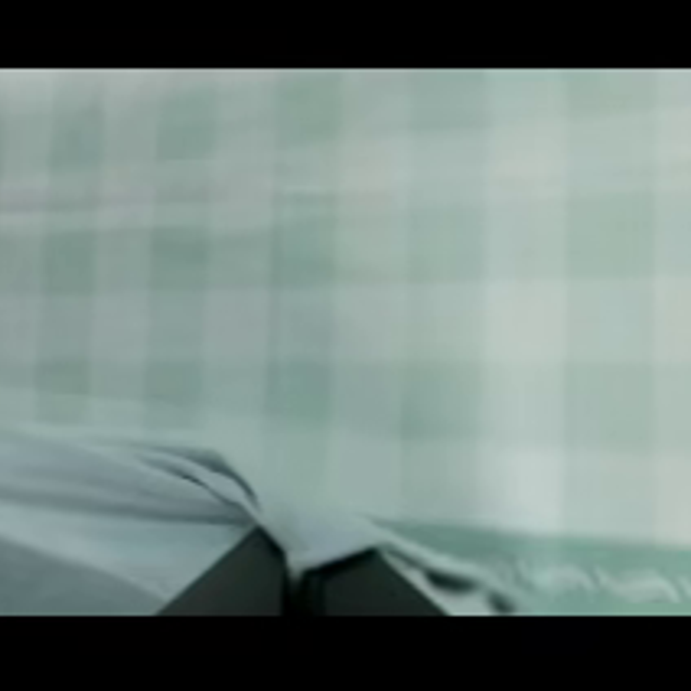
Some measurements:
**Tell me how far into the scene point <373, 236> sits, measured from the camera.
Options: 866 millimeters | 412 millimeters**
412 millimeters

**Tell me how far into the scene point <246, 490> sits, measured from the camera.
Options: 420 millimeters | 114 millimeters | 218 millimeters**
420 millimeters

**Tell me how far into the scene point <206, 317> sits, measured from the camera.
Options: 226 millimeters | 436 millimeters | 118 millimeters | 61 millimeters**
436 millimeters

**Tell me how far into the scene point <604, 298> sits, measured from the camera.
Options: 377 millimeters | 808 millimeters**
377 millimeters

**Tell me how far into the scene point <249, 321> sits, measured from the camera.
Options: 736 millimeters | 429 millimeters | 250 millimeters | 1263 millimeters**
429 millimeters

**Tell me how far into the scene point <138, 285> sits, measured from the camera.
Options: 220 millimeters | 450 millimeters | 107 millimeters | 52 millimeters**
450 millimeters

